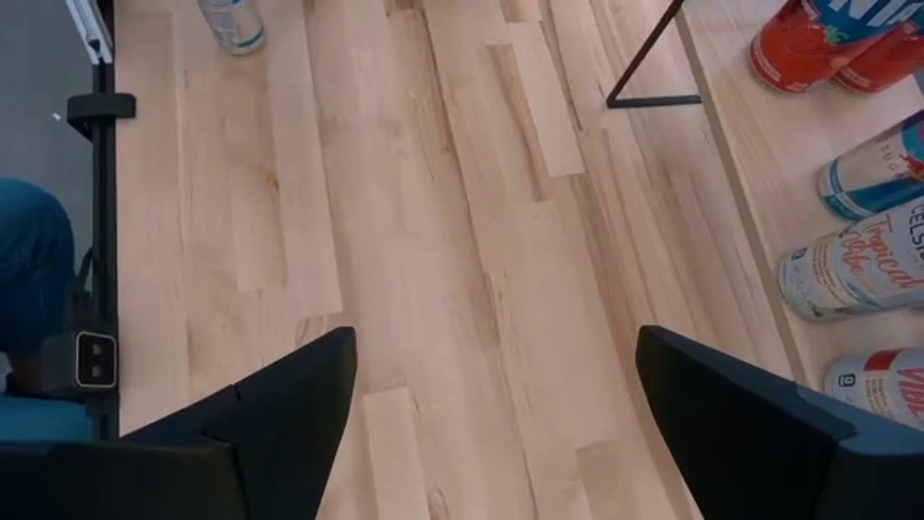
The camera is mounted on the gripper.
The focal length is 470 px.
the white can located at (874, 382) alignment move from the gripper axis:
236 mm right, then 107 mm down.
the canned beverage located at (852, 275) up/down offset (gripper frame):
47 mm down.
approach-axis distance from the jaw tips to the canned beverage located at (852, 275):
158 mm.
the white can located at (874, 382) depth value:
274 mm.
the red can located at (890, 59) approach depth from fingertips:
290 mm.
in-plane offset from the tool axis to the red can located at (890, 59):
319 mm right, then 76 mm up.
